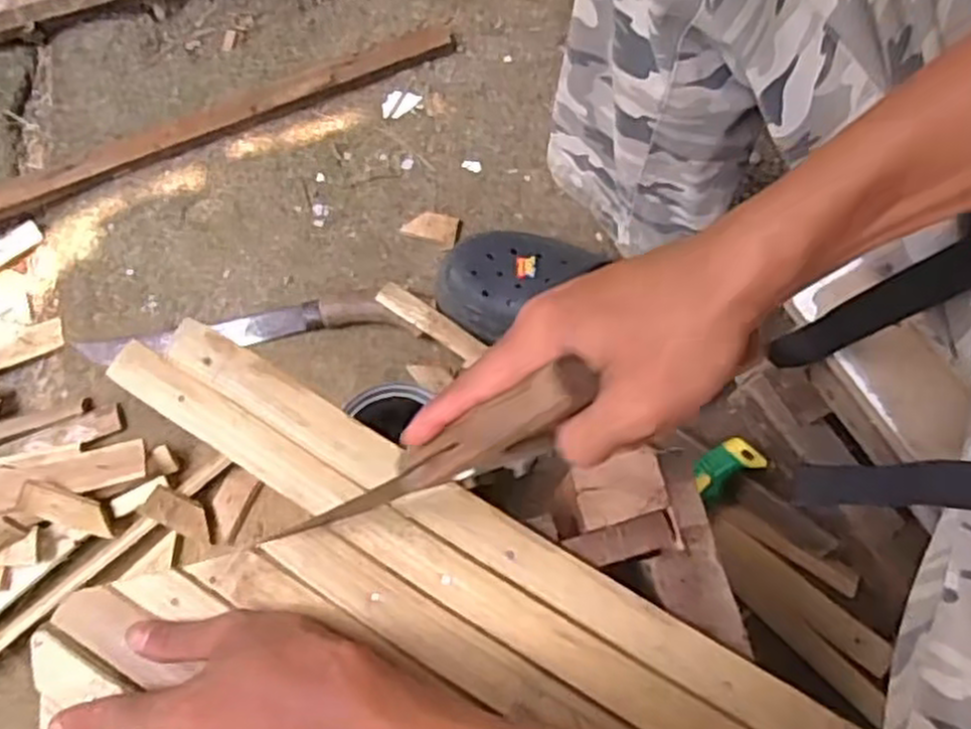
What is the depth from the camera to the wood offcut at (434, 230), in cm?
81.5
